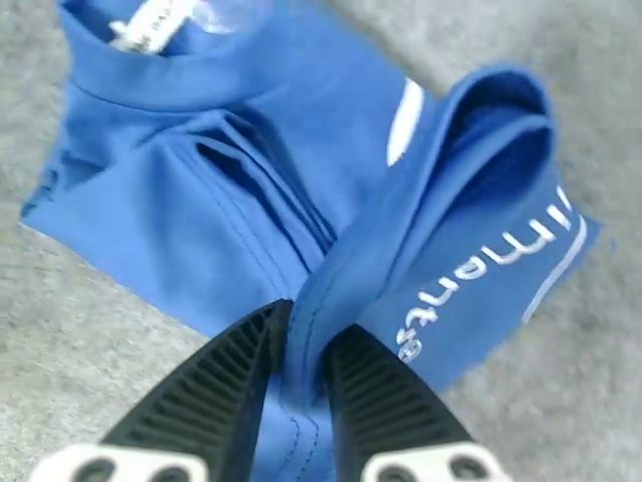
Find out if the spot at 260,172 is farther than 270 mm from the camera Answer: no
Find out if the spot at 361,86 is farther than 300 mm from the camera Answer: no
Find out if the spot at 14,394 is farther than 100 mm from the camera Answer: yes
Find out if the spot at 167,103 is farther than 100 mm from the camera Answer: yes
